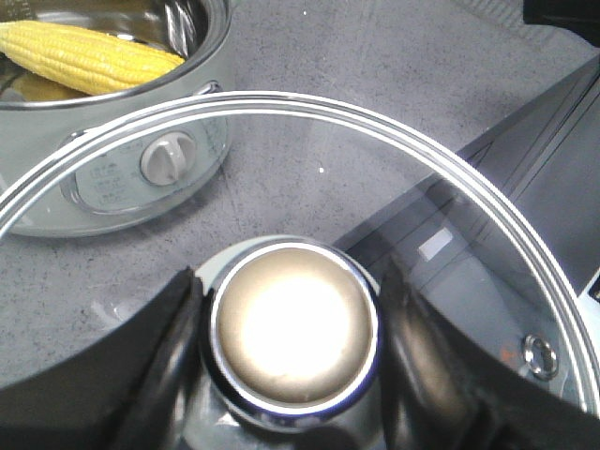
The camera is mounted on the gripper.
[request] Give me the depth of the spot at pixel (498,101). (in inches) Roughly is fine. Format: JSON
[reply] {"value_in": 22}
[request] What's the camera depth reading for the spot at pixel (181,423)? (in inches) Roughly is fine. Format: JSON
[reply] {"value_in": 4}
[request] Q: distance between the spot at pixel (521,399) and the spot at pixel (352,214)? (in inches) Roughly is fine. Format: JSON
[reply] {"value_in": 14}
